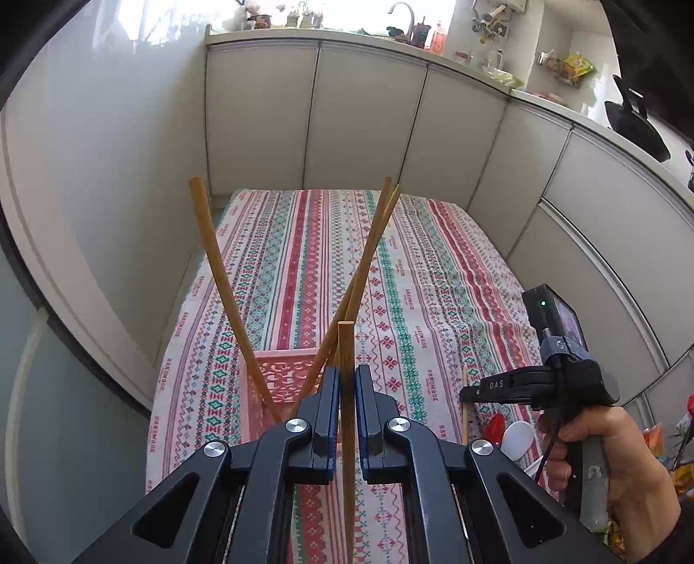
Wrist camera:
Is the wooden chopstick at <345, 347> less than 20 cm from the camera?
yes
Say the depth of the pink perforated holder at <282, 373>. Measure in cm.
20.8
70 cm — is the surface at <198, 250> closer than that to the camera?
no
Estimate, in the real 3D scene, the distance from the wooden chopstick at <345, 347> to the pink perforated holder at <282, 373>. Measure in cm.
11.5
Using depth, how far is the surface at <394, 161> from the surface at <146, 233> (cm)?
94.2
